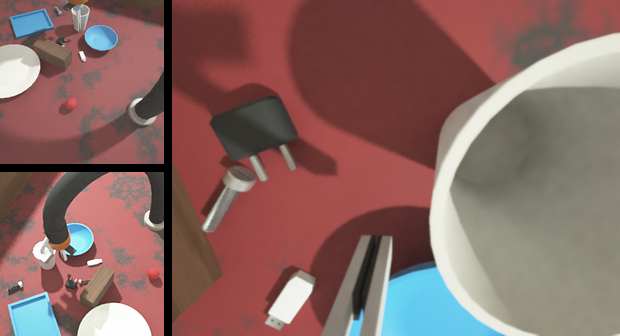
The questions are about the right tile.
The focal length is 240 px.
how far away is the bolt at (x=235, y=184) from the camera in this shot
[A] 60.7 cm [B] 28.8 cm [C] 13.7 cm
C
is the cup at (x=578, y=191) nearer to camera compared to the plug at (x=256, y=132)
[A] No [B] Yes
B
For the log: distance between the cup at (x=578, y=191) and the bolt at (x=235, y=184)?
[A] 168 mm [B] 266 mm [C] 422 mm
A
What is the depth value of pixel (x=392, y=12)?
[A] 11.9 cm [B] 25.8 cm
A
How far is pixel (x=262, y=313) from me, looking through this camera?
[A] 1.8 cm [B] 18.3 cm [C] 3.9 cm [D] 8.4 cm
B
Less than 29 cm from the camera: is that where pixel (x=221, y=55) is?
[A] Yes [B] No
A
